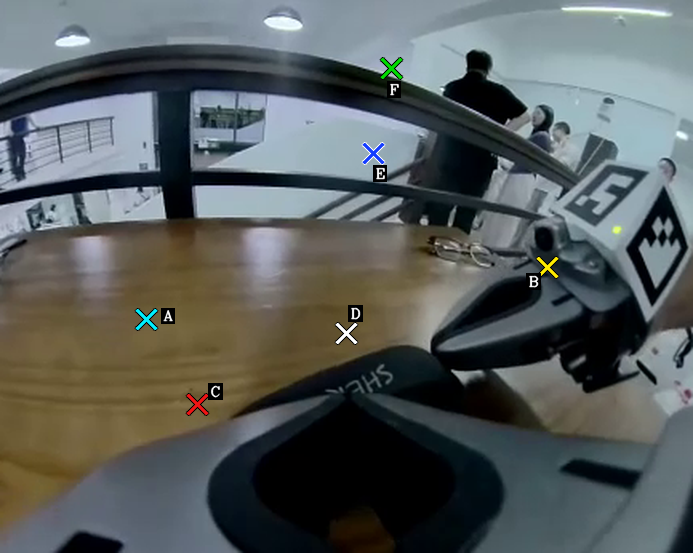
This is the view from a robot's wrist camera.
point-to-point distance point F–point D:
381 cm
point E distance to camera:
203 cm
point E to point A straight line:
222 cm
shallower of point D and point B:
point B
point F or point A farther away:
point F
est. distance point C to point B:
26 cm
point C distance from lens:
13 cm
